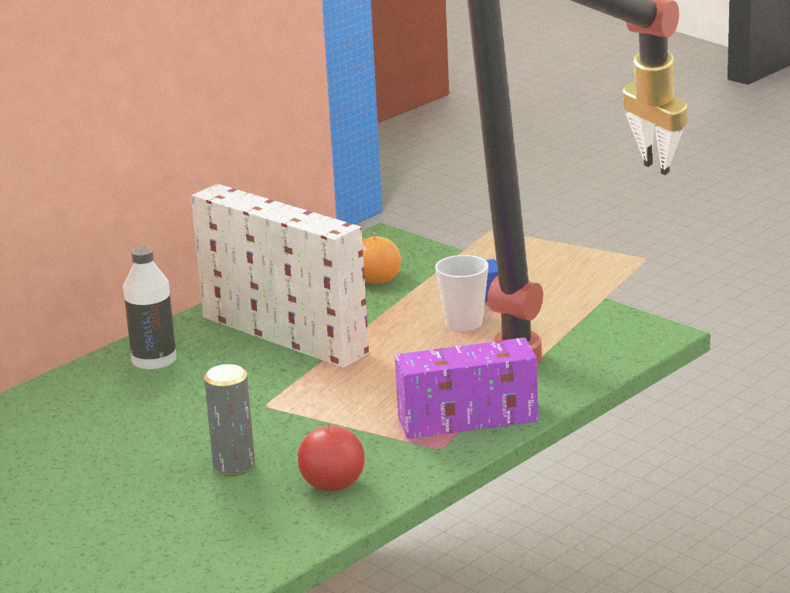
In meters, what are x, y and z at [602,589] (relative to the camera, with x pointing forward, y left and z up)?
(3.423, -0.358, -0.507)

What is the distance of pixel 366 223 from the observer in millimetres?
4934

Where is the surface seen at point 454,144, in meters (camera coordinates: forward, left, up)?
(5.401, -0.161, 0.414)

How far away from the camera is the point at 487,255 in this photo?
10.006ft

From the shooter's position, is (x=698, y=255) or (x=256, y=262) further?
(x=698, y=255)

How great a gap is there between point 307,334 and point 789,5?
3.391m

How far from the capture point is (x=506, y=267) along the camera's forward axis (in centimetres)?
263.7

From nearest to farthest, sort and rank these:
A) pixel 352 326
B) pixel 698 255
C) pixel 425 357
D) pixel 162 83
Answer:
pixel 425 357 → pixel 352 326 → pixel 162 83 → pixel 698 255

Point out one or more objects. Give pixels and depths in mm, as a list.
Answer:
- bottle (149, 313): 2719 mm
- can (229, 419): 2438 mm

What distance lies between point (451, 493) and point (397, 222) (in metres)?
2.530

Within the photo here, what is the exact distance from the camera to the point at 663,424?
3.939m

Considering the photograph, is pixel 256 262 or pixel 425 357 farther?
pixel 256 262

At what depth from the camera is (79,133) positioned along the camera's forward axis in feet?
9.321

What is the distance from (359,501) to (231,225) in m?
0.542

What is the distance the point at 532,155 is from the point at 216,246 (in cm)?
257.8

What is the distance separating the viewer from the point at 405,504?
2.395 m

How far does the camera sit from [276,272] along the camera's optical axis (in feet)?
9.022

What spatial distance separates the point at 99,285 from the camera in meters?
2.946
